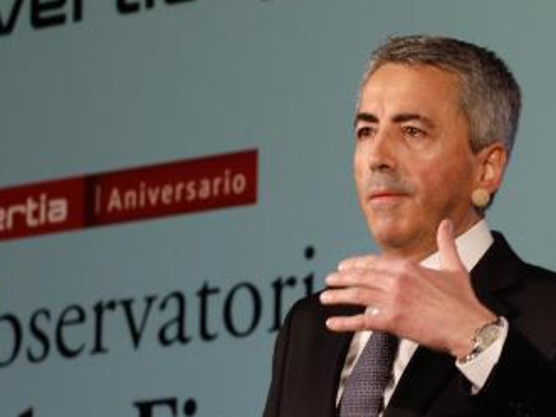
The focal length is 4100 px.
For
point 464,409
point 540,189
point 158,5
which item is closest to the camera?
point 464,409

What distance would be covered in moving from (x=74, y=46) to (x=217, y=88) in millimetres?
693

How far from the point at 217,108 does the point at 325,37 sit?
0.45 metres

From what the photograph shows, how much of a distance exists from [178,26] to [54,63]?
0.52 meters

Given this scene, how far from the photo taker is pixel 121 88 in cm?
1006

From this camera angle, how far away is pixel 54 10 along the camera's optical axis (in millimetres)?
10355

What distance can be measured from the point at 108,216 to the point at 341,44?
0.95 m

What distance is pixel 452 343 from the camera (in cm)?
514

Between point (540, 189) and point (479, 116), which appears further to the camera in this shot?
point (540, 189)

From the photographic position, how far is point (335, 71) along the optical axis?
30.4ft

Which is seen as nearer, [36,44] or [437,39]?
[437,39]

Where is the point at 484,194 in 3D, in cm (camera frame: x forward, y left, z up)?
(594, -30, 2)

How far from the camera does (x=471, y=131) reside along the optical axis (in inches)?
232

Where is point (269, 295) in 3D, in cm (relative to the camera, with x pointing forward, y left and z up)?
(931, 2, -20)

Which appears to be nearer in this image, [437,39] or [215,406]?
[437,39]

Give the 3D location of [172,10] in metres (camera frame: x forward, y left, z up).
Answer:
(9.96, 0.26, 0.48)

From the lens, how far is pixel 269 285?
932 cm

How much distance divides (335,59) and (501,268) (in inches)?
135

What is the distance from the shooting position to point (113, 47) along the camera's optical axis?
10138 mm

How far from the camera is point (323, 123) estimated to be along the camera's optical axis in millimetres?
9253

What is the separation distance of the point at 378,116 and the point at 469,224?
230 mm

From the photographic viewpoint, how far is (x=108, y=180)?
392 inches

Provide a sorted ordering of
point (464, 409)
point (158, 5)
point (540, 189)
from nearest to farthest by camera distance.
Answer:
point (464, 409)
point (540, 189)
point (158, 5)
